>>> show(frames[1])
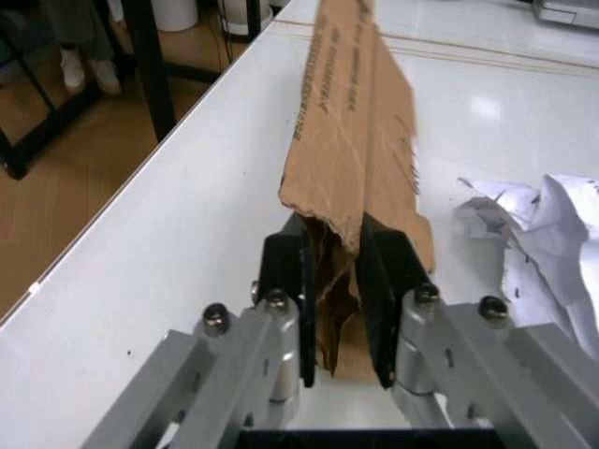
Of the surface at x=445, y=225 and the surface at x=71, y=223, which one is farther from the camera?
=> the surface at x=71, y=223
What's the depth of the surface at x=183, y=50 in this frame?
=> 1.98 m
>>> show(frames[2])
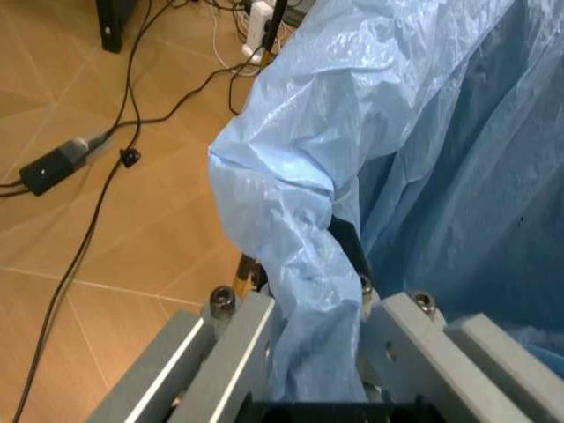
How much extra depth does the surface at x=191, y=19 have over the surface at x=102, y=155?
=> 0.45 m
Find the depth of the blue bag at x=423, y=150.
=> 0.16 m
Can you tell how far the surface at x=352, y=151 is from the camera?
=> 0.10 m
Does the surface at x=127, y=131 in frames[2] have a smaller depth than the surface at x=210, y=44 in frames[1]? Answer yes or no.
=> yes
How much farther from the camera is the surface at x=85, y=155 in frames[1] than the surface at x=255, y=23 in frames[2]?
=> 0.32 m
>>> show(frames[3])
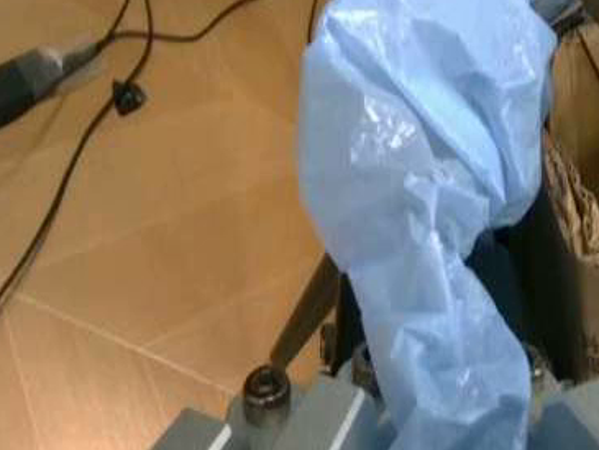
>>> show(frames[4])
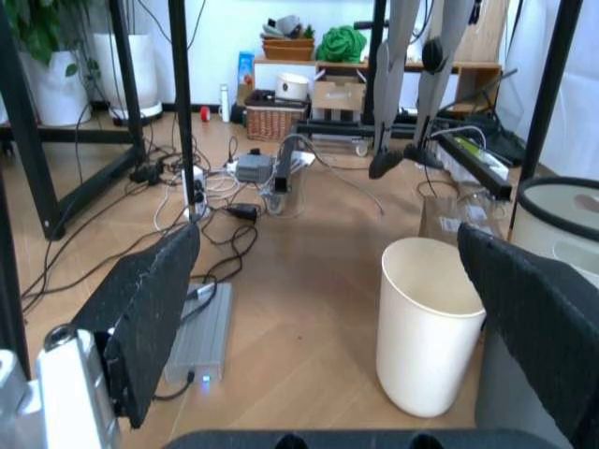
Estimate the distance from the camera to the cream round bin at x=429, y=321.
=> 0.56 m
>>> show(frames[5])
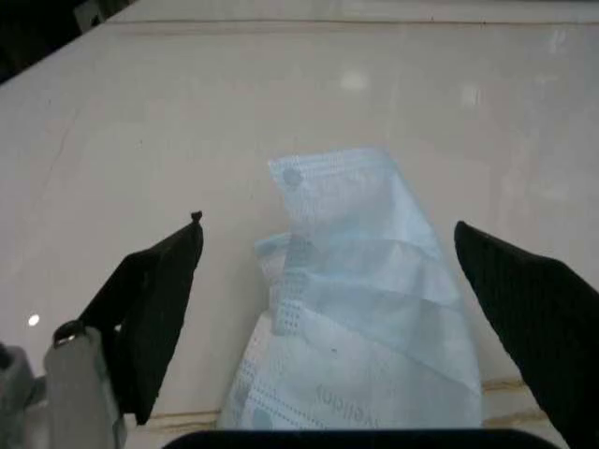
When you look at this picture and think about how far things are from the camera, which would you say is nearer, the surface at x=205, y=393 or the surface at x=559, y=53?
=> the surface at x=205, y=393
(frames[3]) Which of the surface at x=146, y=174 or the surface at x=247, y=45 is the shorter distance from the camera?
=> the surface at x=146, y=174
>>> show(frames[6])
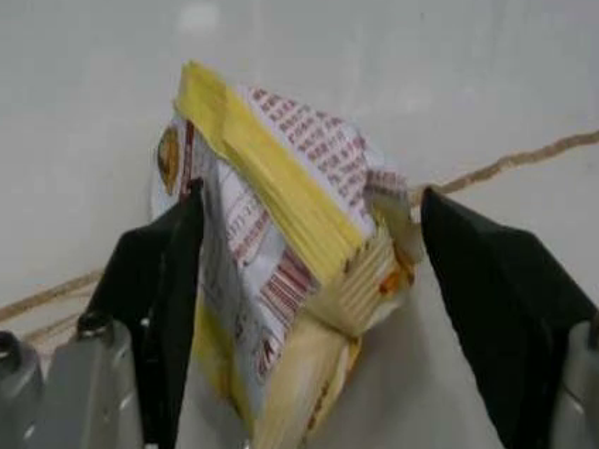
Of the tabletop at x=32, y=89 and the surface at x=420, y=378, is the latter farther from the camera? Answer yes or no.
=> no
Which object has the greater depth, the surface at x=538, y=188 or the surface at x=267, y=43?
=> the surface at x=267, y=43
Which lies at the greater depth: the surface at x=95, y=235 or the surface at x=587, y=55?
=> the surface at x=587, y=55
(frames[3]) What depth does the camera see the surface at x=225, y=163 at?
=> 0.92 m
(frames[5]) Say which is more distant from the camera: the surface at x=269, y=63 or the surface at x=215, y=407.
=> the surface at x=269, y=63
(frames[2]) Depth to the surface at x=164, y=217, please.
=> 0.72 m
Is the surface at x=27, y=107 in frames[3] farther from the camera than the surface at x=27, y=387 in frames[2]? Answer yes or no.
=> yes
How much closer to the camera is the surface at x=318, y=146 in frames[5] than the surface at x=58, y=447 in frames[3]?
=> 0.49 m
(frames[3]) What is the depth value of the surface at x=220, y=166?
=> 0.91 m
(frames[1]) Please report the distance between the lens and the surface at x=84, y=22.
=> 1.40 m
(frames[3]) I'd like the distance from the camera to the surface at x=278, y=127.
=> 0.97 m
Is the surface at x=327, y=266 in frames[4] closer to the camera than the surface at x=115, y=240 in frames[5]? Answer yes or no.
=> no
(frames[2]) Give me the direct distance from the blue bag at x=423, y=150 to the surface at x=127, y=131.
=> 0.85 m
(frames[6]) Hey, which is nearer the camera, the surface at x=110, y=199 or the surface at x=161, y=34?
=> the surface at x=110, y=199
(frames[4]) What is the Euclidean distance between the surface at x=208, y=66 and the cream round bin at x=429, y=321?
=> 2.52 m
